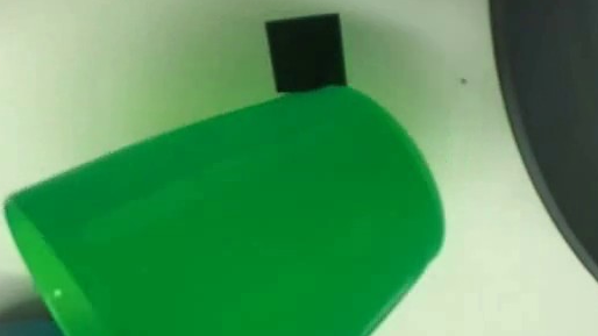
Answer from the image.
Input: Compute the depth of the spot at pixel <41, 101> in camera coordinates. (in cm) No need to be exact. Digits only.
Output: 23
Input: Compute the depth of the cup @ <244, 255> in camera coordinates. (in cm) No need to be exact. Digits only.
Output: 16
Input: Compute the depth of the spot at pixel <206, 211> in camera coordinates. (in cm) No need to be exact. Digits only.
Output: 16
Input: Compute the depth of the spot at pixel <2, 61> in camera coordinates. (in cm) No need to be exact. Digits only.
Output: 23
Input: Compute the depth of the spot at pixel <362, 87> in camera coordinates. (in cm) No need to be exact. Digits only.
Output: 22
Input: Compute the depth of the spot at pixel <311, 258> in camera coordinates. (in cm) No need to be exact. Digits only.
Output: 17
Input: Which one is closer up, the spot at pixel <9, 97> or the spot at pixel <236, 222>?
Output: spot at pixel <236, 222>
